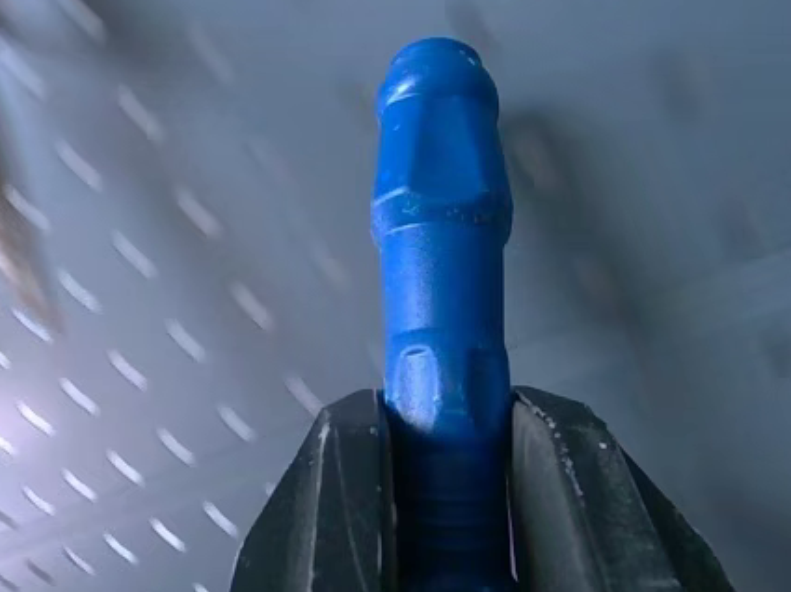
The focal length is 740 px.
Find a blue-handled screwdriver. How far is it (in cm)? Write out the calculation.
Location: (442, 276)
Endpoints: (386, 404), (510, 401)
Apparent size = √((510 - 386)² + (404 - 401)²) = 124 px
Real size ≈ 1.6 cm
Distance from the camera = focal length · real size / apparent size = 740 · 1.6 / 124 = 9.5 cm
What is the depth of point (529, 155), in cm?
13.5
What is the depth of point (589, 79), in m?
0.12
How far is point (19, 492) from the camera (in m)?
0.25
